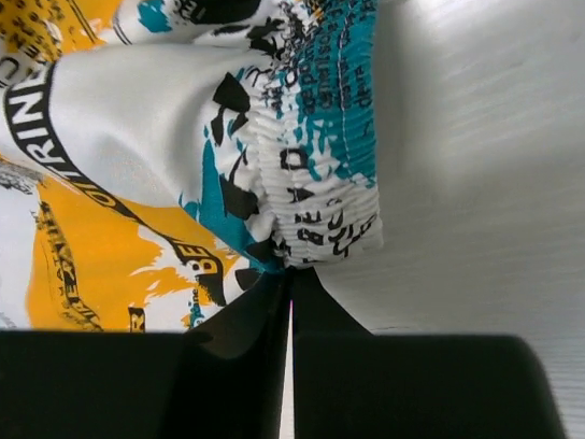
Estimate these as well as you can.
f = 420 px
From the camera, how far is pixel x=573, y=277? Approximately 11.6 centimeters.
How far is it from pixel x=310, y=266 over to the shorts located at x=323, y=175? Approximately 3.1 centimeters.
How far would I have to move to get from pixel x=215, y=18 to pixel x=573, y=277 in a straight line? Approximately 12.5 centimeters.
